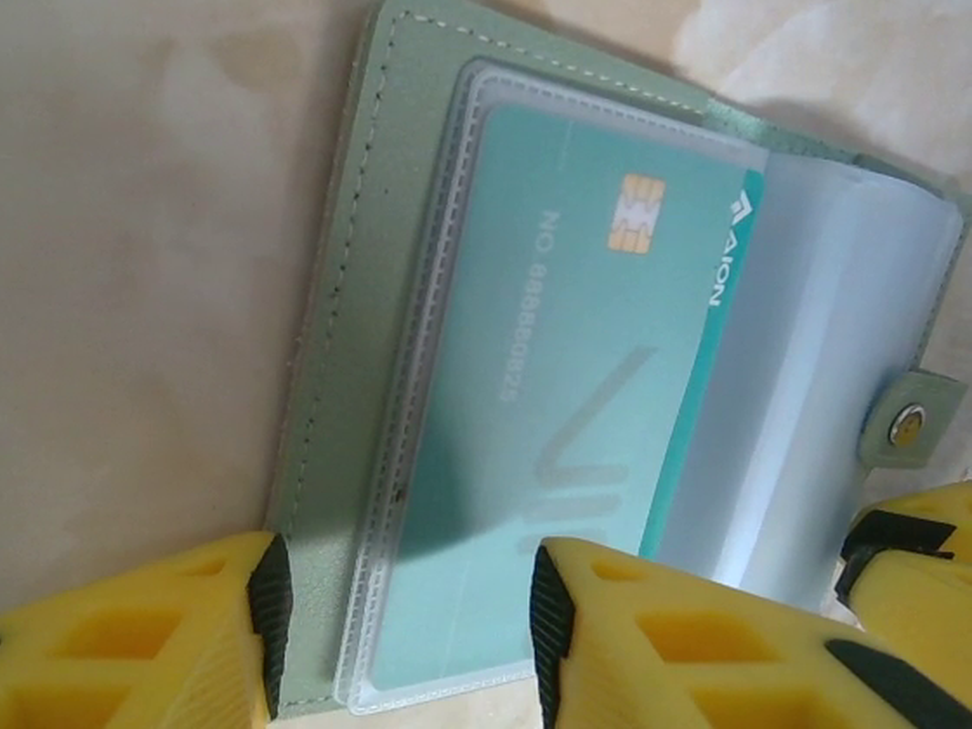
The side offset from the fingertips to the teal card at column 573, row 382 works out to one inch to the right.
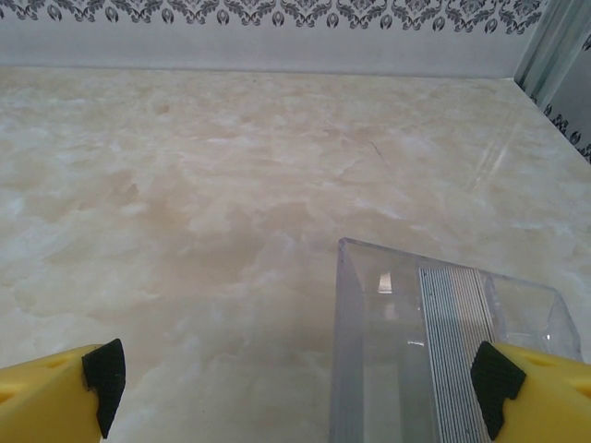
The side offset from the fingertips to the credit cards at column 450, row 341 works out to three inches to the right.
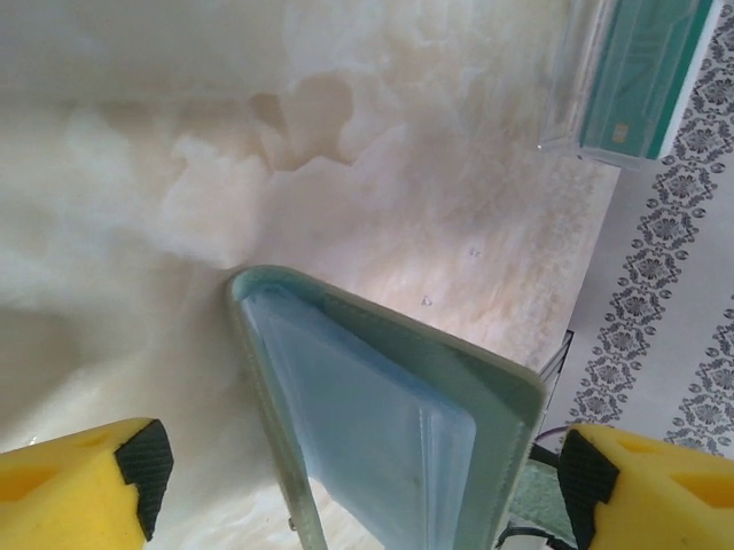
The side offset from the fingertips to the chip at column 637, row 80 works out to six inches to the right.
